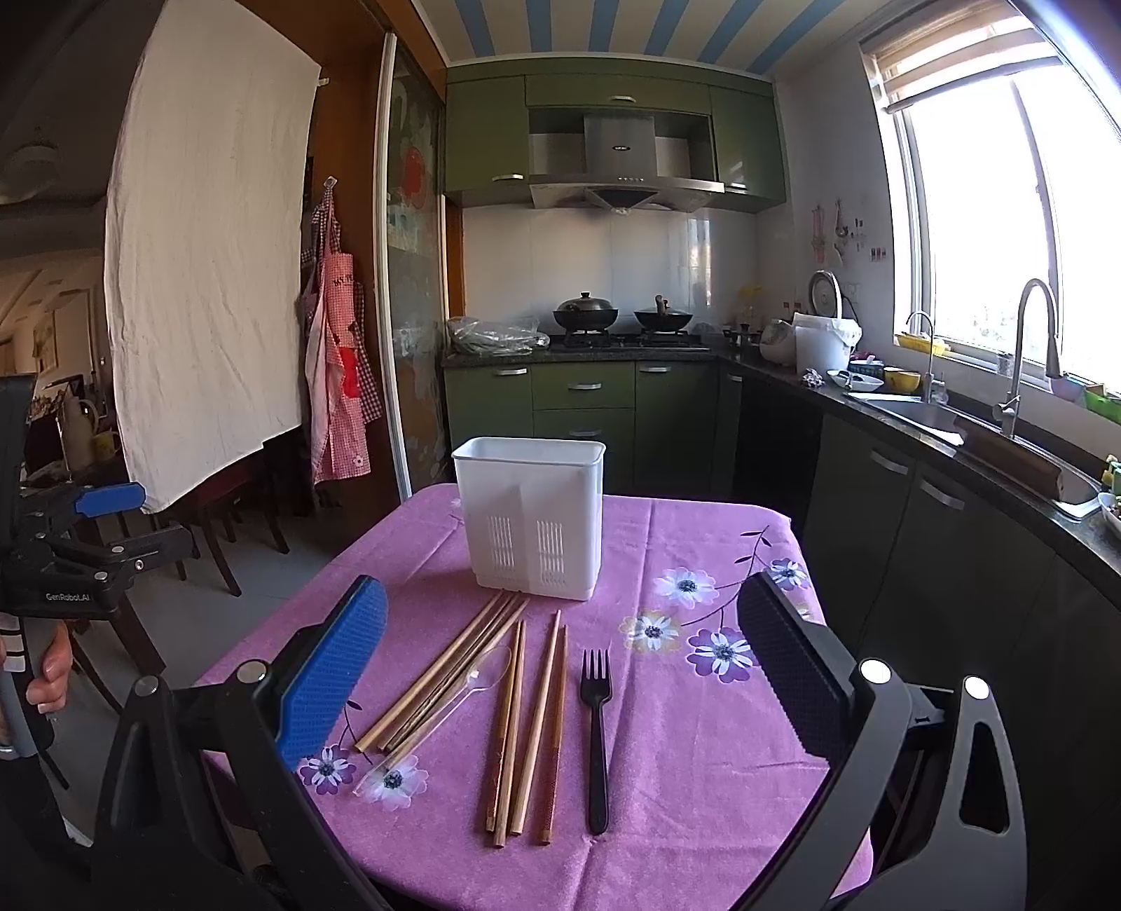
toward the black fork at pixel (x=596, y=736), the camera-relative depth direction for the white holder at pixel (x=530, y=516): closer
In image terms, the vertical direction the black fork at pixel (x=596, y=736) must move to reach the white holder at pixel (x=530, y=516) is up.
